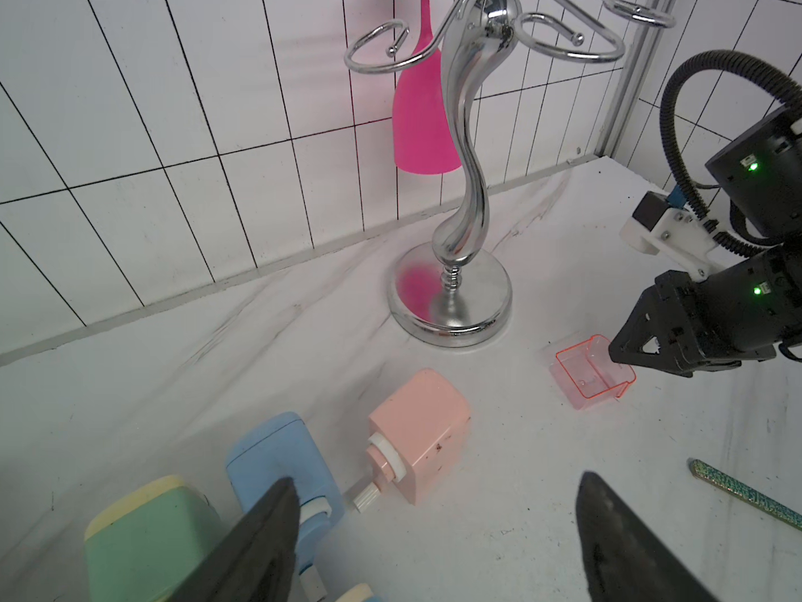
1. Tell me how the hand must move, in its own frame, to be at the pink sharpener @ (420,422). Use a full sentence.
Measured from the fingertips in the gripper's own frame, the pink sharpener @ (420,422) lies 0.1 centimeters left, 11.8 centimeters down and 13.2 centimeters forward.
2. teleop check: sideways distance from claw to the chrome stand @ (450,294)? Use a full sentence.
For the fingers to line up with the chrome stand @ (450,294), the hand should shift 3.2 centimeters right.
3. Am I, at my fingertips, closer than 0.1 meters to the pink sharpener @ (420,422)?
no
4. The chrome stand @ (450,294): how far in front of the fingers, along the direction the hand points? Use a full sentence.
Along where the gripper points, the separation between its tips and the chrome stand @ (450,294) is 30.9 centimeters.
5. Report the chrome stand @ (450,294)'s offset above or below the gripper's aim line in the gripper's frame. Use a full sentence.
The up/down offset of the chrome stand @ (450,294) from the tool axis, in the gripper's frame, is 12.4 centimeters down.
